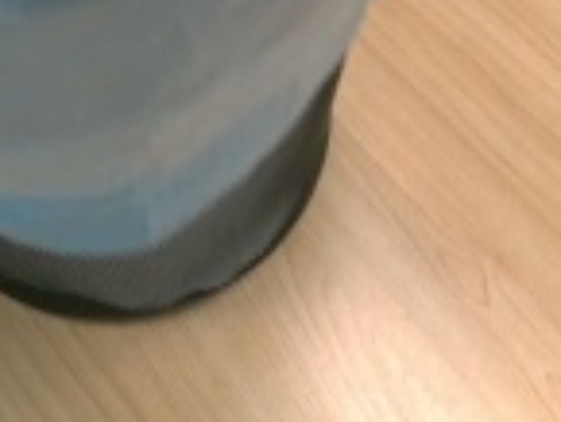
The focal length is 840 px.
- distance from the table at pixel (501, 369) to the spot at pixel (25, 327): 21 cm.
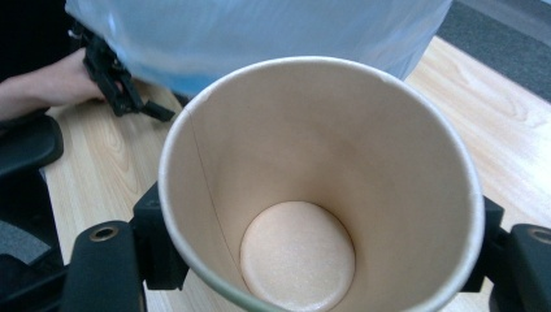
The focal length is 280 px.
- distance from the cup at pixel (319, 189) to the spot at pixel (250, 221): 4 cm.
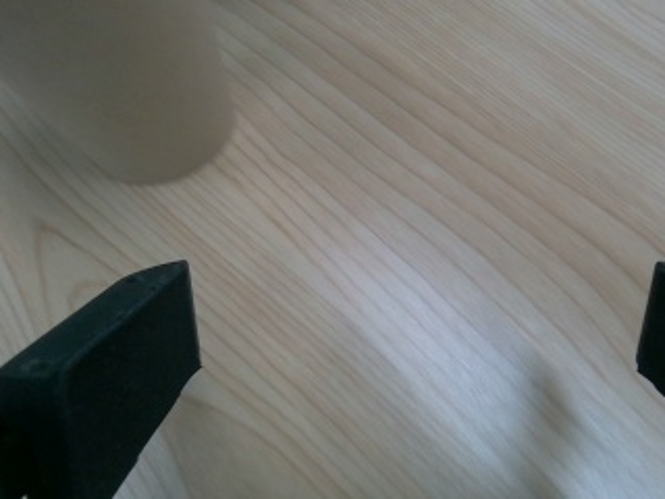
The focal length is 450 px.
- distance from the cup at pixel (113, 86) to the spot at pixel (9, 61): 2 cm.
